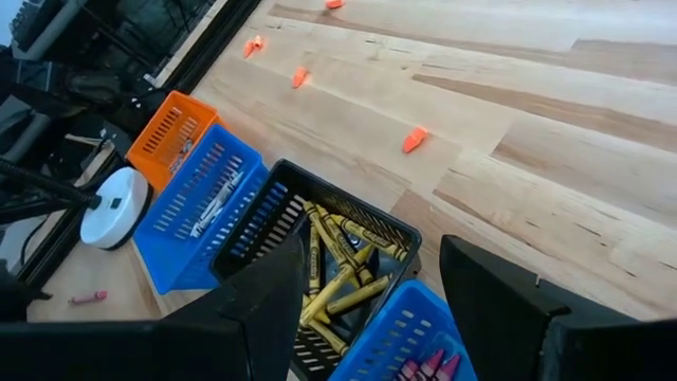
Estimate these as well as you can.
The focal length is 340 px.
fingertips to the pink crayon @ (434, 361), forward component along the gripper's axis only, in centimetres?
6.4 cm forward.
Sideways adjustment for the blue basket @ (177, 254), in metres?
Maybe 0.192 m to the left.
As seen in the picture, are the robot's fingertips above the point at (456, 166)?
Nope.
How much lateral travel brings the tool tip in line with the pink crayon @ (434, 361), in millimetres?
Around 44 mm to the right.
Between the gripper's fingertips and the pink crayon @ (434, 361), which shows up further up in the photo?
In the photo, the gripper's fingertips appear further up.
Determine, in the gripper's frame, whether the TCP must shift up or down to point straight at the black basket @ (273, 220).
The gripper should go down.
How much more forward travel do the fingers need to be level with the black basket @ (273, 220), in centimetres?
Around 18.5 cm to go.
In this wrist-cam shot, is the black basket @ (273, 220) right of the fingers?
Nope
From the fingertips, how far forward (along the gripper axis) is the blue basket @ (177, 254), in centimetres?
22.4 cm.
